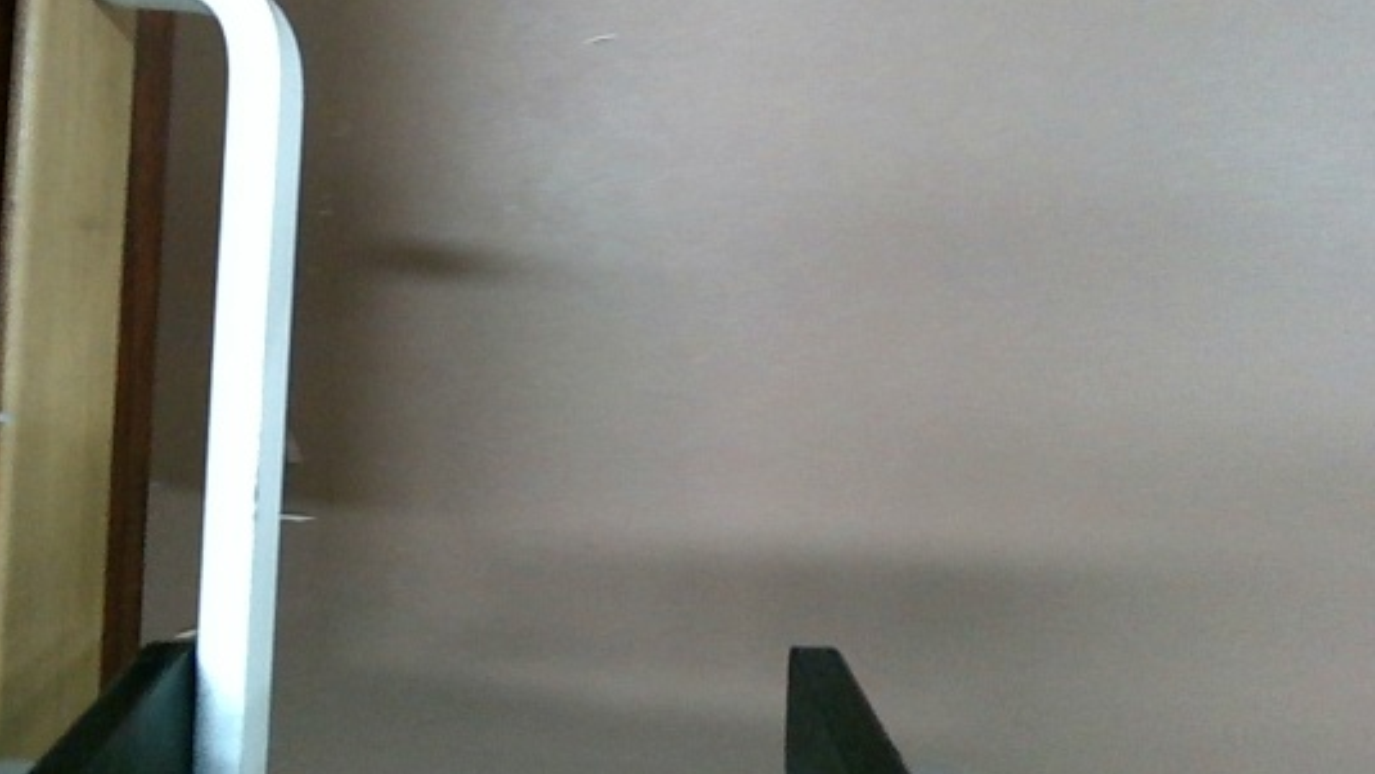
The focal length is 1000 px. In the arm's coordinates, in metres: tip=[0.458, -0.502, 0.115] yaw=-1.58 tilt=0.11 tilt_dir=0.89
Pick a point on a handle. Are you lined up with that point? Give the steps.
Handle: pixel (255, 438)
Where the gripper would land: (562, 502)
Gap right in the picture ~ -0.029 m
Gap up in the picture ~ 0.043 m
Picture right, in the arm's axes = (cos(yaw), sin(yaw)) = (cos(-1.58), sin(-1.58)) = (-0.009, -1.000)
Picture up, in the arm's axes = (-sin(yaw), cos(yaw)) = (1.000, -0.009)
Move = gap right * picture right + gap up * picture up = -0.029 * (-0.009, -1.000) + 0.043 * (1.000, -0.009) = (0.043, 0.029) m
New position = tip + move = (0.458, -0.502) + (0.043, 0.029) = (0.501, -0.473) m
Length of the move = sqrt(0.043**2 + 0.029**2) = 0.052 m
Lined up (within 0.02 m)? 0.052 >= 0.02, so no
